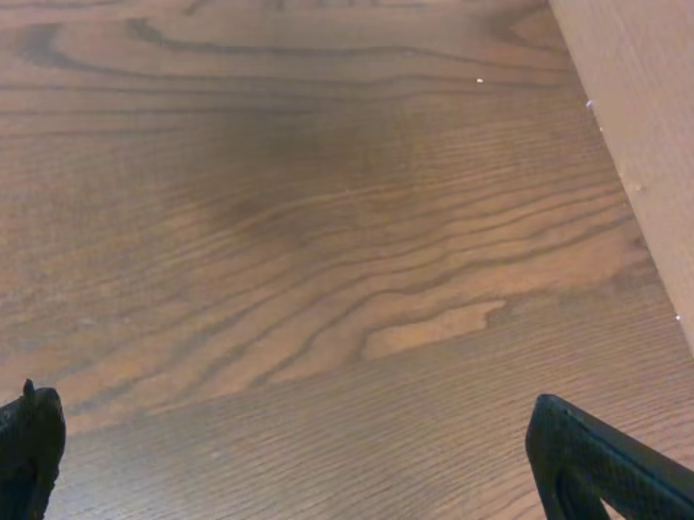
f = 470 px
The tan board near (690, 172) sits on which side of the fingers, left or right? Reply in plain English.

Relative to the end effector, the tan board near (690, 172) falls on the right.

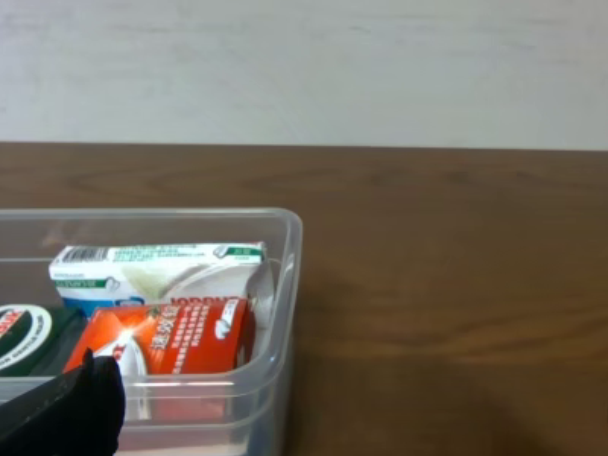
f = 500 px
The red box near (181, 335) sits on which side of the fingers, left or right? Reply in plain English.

Relative to the end effector, the red box near (181, 335) falls on the left.

